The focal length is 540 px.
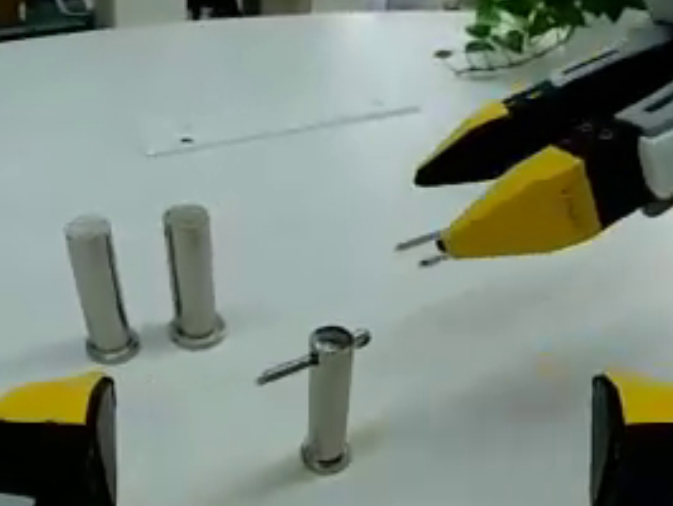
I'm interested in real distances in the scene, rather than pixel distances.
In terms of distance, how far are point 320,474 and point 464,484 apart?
53 millimetres

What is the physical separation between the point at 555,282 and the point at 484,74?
50.4cm

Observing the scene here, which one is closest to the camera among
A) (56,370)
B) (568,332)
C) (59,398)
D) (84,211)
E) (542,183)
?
(59,398)

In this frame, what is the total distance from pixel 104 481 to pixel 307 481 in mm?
109

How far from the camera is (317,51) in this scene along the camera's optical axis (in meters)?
0.76

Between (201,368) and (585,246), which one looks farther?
(585,246)

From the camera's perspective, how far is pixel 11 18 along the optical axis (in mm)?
3585

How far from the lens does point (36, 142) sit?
0.41 meters

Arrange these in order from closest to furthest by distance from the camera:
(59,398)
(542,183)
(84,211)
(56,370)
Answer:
(59,398), (542,183), (56,370), (84,211)

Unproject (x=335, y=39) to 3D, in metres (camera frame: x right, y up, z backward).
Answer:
(-0.002, 0.359, -0.853)

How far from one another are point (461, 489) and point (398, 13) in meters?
1.21

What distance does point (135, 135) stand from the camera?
44.3 centimetres

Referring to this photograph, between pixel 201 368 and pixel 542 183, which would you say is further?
pixel 201 368

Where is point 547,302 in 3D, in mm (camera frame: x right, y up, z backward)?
(116, -31, -281)

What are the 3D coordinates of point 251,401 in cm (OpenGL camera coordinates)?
(-3.5, -6.3, -21.6)

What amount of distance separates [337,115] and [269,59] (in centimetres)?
24.3

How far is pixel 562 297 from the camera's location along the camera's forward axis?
0.937 feet

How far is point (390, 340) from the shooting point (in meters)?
0.25

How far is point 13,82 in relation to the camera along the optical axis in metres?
0.56

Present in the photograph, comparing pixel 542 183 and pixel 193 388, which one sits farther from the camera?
pixel 193 388

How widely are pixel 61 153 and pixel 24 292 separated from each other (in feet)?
0.62

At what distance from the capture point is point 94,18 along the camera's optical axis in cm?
333.8

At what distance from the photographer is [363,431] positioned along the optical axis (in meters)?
0.21
